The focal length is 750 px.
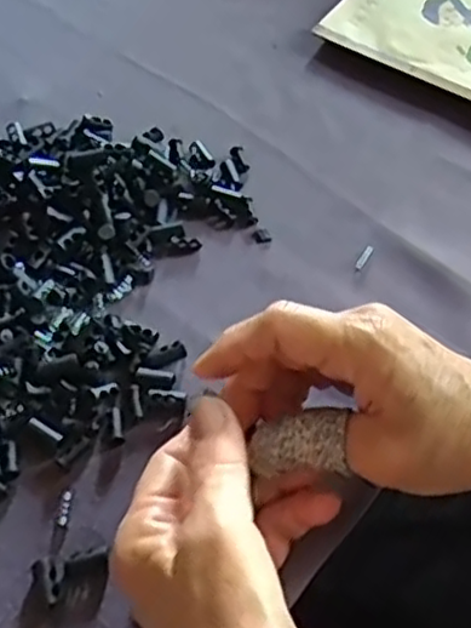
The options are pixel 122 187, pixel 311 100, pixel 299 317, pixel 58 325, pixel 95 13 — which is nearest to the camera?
pixel 299 317

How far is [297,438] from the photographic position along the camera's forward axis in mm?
306

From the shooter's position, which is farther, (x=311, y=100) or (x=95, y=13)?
(x=95, y=13)

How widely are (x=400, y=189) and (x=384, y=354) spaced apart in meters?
0.17

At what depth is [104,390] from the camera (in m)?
0.36

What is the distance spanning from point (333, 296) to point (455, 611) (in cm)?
18.1

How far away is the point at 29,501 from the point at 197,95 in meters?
0.26

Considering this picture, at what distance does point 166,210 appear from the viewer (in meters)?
0.42

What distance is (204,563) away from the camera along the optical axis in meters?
0.25

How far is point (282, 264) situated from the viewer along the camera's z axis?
1.310 ft

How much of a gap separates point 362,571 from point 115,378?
17.6 centimetres

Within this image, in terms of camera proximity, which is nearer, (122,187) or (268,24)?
(122,187)

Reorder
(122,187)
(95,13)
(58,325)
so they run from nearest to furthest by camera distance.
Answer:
(58,325), (122,187), (95,13)

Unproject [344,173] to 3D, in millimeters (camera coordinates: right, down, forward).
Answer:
(65, -83, 434)

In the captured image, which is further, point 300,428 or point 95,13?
point 95,13

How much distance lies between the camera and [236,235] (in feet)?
1.35

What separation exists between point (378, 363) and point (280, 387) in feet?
0.21

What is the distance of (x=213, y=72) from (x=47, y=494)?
27.9cm

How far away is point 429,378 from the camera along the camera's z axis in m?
0.28

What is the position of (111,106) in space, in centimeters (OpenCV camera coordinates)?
(-7.9, -13.2, 47.0)

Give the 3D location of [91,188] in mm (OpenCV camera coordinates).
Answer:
(-79, -69, 412)

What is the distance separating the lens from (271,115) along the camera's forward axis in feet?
1.50

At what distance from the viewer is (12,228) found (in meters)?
0.41
